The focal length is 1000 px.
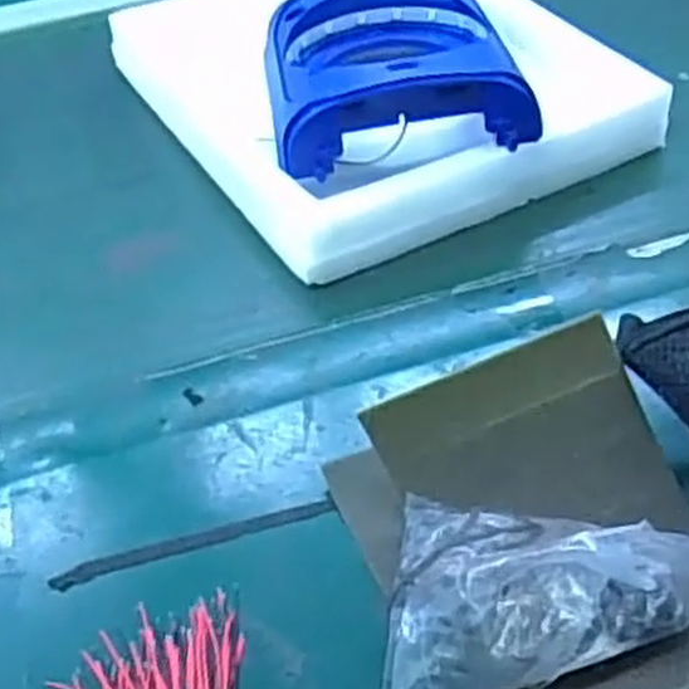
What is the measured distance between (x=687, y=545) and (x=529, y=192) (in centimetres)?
32.1

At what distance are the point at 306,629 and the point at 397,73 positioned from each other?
0.360 m

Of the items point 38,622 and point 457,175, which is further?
point 457,175

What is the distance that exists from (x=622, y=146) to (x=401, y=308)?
0.654 ft

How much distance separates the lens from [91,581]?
471 millimetres

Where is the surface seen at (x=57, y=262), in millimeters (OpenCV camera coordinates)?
(-188, -54, 660)

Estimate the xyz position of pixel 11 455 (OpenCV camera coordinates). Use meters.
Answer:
(-0.177, 0.059, 0.536)

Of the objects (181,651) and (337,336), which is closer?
(181,651)

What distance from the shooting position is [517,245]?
63.9cm

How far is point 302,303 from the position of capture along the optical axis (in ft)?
1.999

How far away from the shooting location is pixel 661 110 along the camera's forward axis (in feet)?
2.212

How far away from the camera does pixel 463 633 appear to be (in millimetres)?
381

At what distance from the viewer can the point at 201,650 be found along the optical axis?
43.3 centimetres

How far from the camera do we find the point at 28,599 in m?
0.468

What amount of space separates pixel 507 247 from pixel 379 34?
19.5cm

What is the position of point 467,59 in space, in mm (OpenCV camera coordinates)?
(79, -184, 653)

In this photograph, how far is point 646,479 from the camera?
45.9 centimetres

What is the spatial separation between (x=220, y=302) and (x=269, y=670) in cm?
25.4

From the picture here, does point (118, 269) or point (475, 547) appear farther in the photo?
point (118, 269)

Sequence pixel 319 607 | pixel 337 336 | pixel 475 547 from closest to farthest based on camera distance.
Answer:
pixel 475 547 < pixel 319 607 < pixel 337 336

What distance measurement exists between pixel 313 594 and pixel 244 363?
6.29 inches

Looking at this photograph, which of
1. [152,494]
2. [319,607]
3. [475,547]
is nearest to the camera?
[475,547]

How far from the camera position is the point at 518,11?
78.2cm
